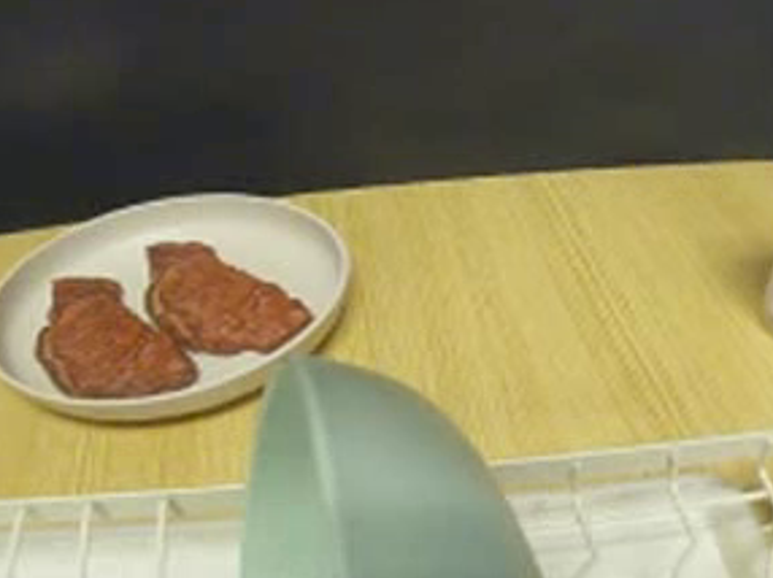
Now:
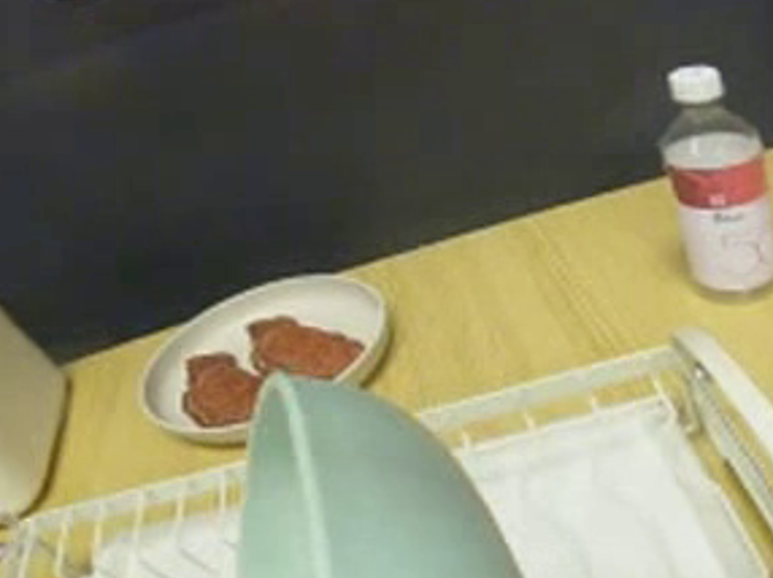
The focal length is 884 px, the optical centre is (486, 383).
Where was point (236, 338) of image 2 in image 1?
[129, 263]
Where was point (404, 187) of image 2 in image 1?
[382, 101]
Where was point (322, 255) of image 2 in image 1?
[254, 165]
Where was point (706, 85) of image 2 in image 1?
out of view
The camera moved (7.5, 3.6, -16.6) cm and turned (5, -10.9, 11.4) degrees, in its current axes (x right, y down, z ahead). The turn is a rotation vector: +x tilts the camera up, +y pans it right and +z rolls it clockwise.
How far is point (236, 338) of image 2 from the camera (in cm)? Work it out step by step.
Match in image 1: (129, 263)
Lens distortion: too large to triangulate
Estimated depth ~ 69.0 cm
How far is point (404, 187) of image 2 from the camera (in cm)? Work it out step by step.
Match in image 1: (382, 101)
Lens distortion: too large to triangulate
Estimated depth ~ 76.4 cm
